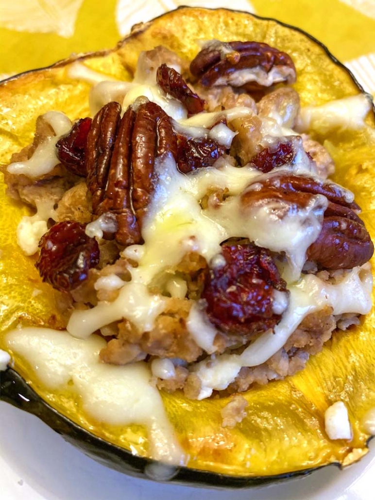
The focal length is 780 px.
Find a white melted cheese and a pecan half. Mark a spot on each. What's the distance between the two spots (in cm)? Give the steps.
White melted cheese: at (98, 384), depth: about 16.0 cm
Pecan half: at (126, 163), depth: about 16.5 cm
Difference across the image: about 4.6 cm
Depth difference = 16.5 - 16.0 = 0.5 cm
Total distance = sqrt(difference across the image^2 + depth difference^2) = sqrt(4.6^2 + 0.5^2) = 4.6 cm
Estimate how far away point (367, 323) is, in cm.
18.2
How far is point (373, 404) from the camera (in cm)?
17.3
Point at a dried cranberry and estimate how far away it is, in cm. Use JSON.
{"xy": [243, 290], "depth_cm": 15.8}
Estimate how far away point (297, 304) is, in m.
0.165
